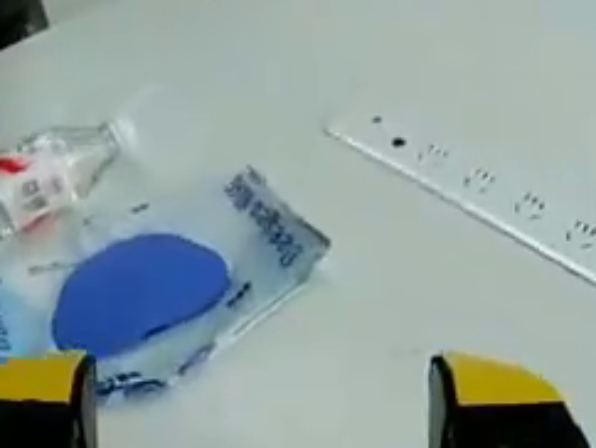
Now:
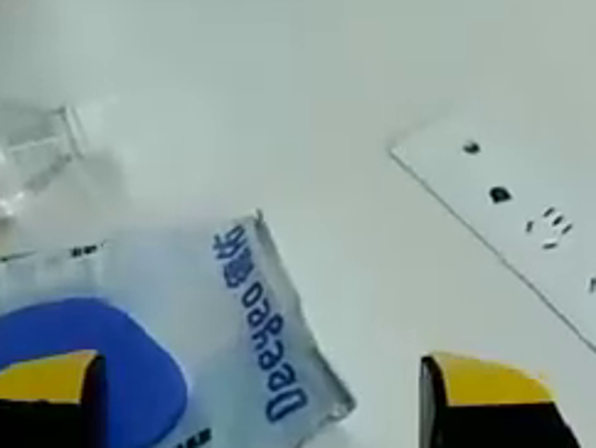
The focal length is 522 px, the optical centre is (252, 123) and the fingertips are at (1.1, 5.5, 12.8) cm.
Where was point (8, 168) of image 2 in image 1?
[74, 168]
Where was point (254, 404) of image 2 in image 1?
[272, 262]
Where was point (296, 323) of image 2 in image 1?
[287, 213]
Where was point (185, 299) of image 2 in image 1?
[216, 219]
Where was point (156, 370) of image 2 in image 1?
[206, 263]
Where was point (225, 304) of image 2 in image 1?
[240, 218]
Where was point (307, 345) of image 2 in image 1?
[296, 220]
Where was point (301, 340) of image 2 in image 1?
[292, 219]
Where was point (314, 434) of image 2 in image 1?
[311, 266]
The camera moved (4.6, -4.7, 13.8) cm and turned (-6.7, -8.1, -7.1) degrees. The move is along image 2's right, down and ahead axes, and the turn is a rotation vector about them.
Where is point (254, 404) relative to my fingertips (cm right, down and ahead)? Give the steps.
Match in image 1: (272, 262)
Lens distortion: too large to triangulate
Depth: about 16.0 cm
Right of the camera: about 0.1 cm
Down from the camera: about 9.7 cm
Offset = (right, down, depth) - fingertips = (0.1, 9.7, 16.0) - (1.1, 5.5, 12.8) = (-1.0, 4.2, 3.2) cm
Is that point where the fingertips would close? no
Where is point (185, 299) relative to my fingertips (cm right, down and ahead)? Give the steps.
Match in image 1: (216, 219)
Lens distortion: small
Corrected for the turn = (216, 219) rotated by (6.7, 8.1, 7.1) degrees = (282, 156)
Shift in y = 156 - 299 = -143 px
Pixels from centre = 156 - 123 = 33 px
Depth = (focal length * move down - pixels from centre * move ahead) / shift = (522 * (-4.7) - 33 * 13.8) / (-143) = (-2453.4 - 455.4) / (-143) = -2908.8 / (-143) = 20.3 cm
Right of the camera: about -2.7 cm
Down from the camera: about 7.2 cm
Offset = (right, down, depth) - fingertips = (-2.7, 7.2, 20.3) - (1.1, 5.5, 12.8) = (-3.8, 1.7, 7.5) cm
Is that point where the fingertips would close? no
